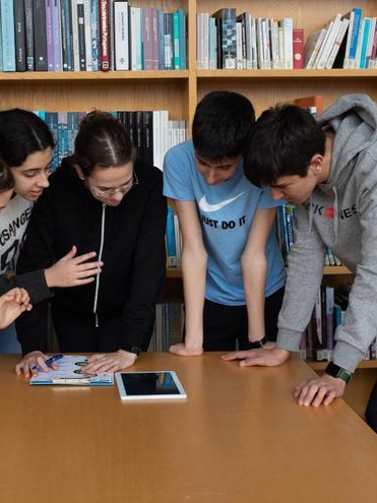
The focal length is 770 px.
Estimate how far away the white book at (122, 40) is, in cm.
305.5
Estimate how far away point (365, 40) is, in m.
3.150
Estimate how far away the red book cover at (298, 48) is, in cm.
314.3
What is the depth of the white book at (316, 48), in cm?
315.4
